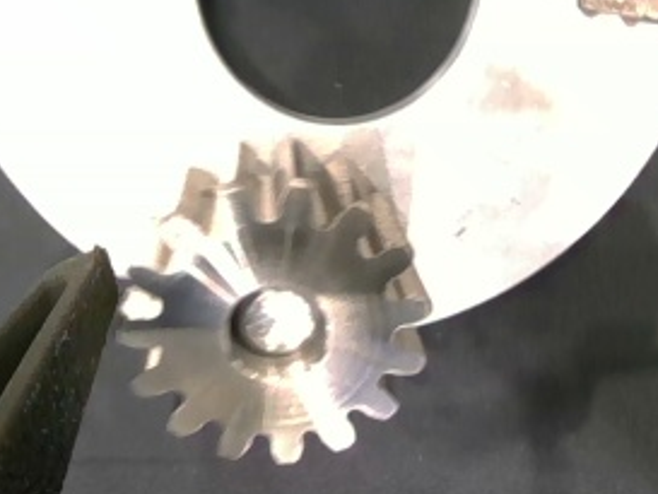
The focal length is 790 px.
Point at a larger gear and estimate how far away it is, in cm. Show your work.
Position in the image: (280, 280)
Edges: (215, 420), (362, 176)
Span in the image = √((362 - 215)² + (420 - 176)²) = 285 px
Real span ≈ 4.2 cm
Distance = focal length · real span / span in the image = 790 · 4.2 / 285 = 11.6 cm
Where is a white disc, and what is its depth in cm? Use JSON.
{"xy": [109, 104], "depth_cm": 14.5}
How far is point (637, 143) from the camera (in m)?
0.154
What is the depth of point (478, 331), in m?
0.177
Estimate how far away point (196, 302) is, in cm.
10.9
